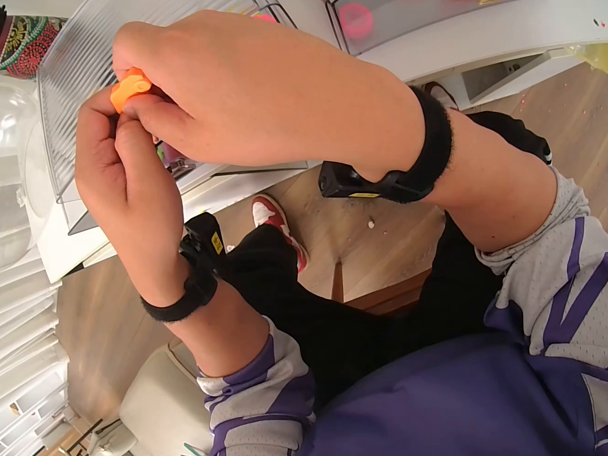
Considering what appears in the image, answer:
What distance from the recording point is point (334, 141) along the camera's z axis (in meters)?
0.13

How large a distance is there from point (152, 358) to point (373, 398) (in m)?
0.95

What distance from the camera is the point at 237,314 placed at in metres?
0.30

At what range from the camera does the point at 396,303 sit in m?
0.56

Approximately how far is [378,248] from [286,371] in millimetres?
726

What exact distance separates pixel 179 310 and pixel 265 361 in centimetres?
14.5

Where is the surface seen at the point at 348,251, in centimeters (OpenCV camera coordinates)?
(16.1, 8.4, 101.9)

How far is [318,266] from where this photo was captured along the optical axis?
1052 mm

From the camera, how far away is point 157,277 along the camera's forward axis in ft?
0.63

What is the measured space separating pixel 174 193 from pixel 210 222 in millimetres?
91

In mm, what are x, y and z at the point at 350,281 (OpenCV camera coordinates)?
(172, 197, 1033)

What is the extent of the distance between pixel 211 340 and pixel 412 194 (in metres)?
0.23

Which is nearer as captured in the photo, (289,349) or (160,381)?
(289,349)

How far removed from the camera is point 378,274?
100.0 cm

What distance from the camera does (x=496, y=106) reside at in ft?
2.60

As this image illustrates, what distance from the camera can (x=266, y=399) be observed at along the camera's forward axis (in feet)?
0.95

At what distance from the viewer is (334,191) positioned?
0.21 m

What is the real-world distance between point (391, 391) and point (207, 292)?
0.777 feet

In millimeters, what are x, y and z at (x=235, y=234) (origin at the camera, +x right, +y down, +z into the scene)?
(-271, 24, 1108)
